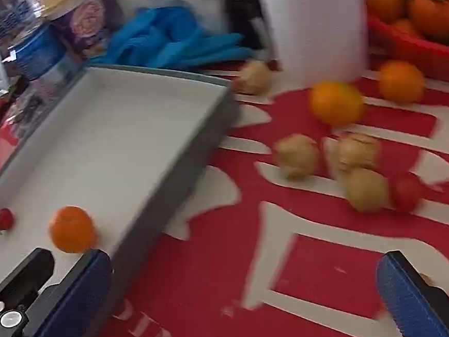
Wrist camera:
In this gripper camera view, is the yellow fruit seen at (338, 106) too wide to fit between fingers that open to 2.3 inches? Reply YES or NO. NO
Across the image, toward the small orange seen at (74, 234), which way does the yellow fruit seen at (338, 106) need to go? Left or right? left
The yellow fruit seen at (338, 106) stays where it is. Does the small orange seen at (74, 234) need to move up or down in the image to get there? up
